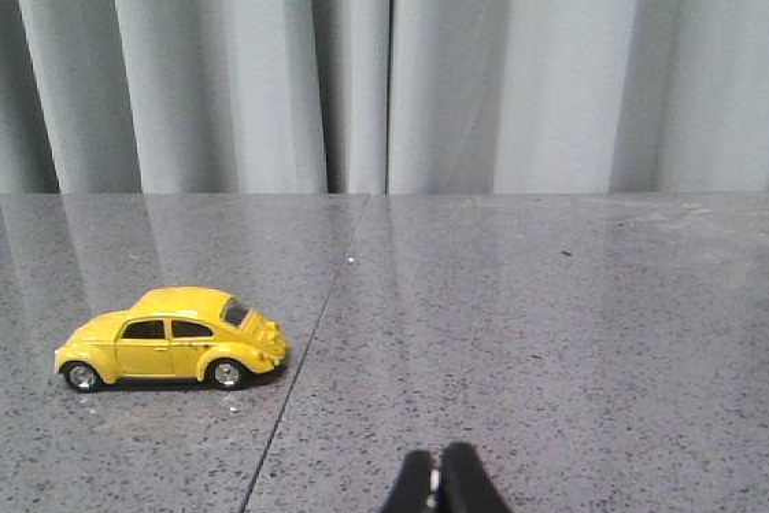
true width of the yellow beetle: 5 centimeters.
